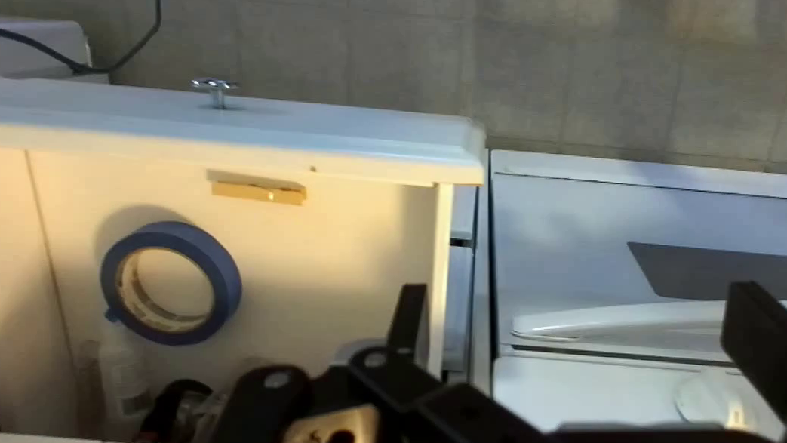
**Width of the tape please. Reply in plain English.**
10.9cm or so.

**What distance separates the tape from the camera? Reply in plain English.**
Maybe 48.1cm.

